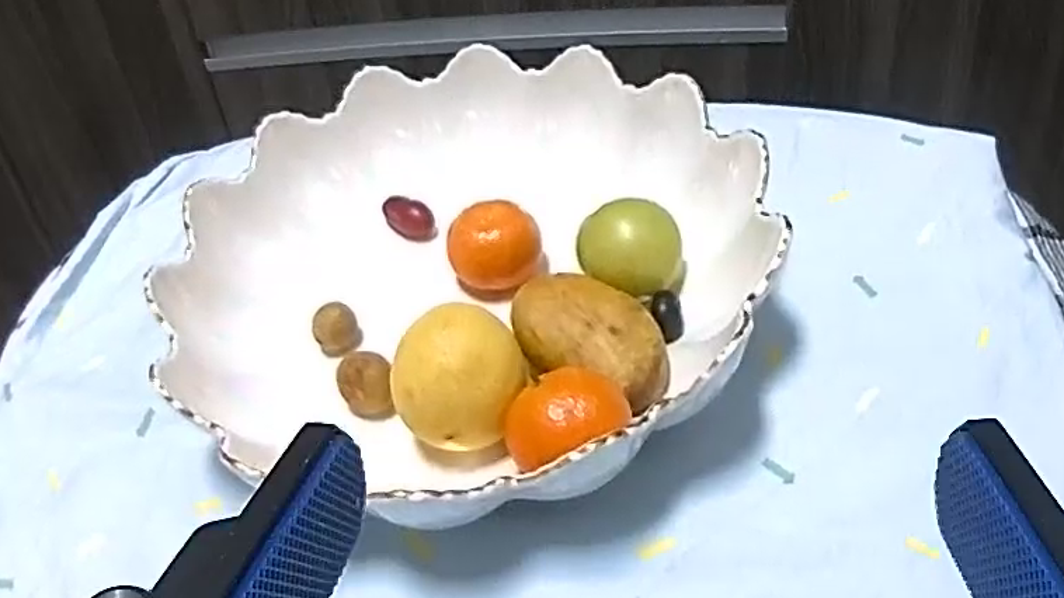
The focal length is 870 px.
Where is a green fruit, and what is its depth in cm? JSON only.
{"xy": [632, 244], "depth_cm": 37.6}
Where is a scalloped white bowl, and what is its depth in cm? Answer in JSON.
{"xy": [281, 237], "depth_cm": 41.6}
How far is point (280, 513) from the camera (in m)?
0.084
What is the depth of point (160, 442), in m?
0.346
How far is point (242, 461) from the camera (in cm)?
27.2
